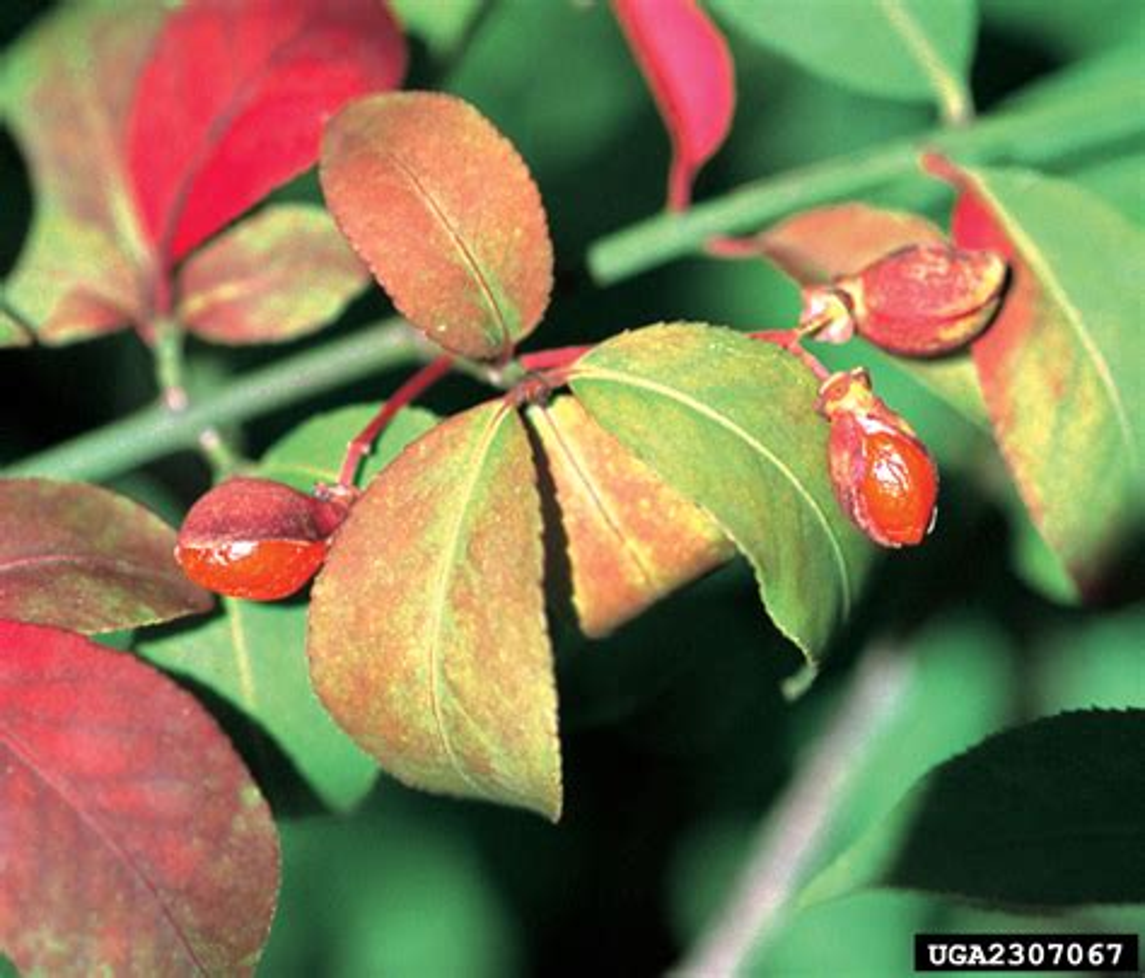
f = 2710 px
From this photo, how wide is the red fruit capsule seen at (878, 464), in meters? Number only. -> 0.006
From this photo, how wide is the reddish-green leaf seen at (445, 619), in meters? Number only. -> 0.014
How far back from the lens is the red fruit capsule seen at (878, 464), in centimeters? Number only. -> 16.7
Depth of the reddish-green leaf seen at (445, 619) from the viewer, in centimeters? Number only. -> 16.6
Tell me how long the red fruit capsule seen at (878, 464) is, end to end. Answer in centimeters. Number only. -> 1.2
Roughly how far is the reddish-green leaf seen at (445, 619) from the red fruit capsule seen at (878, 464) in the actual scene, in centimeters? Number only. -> 2.8
